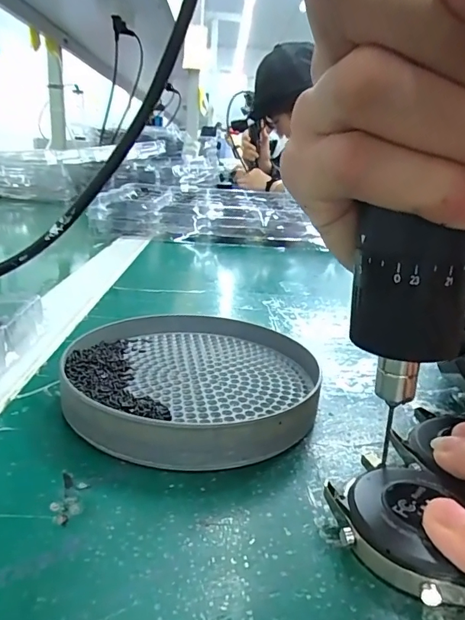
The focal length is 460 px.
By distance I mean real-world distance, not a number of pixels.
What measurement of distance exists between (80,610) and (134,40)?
141.5 centimetres

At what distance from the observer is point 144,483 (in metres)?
0.156

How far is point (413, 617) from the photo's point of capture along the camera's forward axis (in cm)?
11.6

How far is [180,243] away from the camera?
58.8 centimetres

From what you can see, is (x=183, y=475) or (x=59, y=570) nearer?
(x=59, y=570)

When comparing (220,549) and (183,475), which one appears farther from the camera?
(183,475)

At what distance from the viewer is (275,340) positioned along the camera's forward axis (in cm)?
24.9

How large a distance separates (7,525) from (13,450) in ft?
0.125

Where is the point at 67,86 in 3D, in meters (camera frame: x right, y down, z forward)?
(-0.725, -0.982, 2.010)

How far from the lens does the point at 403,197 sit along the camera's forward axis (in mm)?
112

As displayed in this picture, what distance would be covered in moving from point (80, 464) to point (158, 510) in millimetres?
36

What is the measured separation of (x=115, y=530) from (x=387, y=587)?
0.078m

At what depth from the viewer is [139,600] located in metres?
0.115

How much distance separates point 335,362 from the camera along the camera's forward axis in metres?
0.265

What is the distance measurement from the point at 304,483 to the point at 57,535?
0.082 metres

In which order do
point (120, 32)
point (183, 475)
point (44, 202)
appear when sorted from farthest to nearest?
point (120, 32) > point (44, 202) > point (183, 475)

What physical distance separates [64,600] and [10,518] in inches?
1.38

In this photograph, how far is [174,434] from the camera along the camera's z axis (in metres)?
0.156

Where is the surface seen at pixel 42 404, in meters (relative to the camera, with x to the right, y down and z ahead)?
(-0.082, 0.041, 0.199)

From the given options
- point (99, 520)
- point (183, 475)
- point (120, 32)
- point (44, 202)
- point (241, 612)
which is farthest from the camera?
point (120, 32)

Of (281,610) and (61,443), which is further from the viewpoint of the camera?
(61,443)

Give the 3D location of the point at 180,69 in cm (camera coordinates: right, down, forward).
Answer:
(-24.8, -114.0, 217.4)

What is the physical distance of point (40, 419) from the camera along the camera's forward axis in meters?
0.188
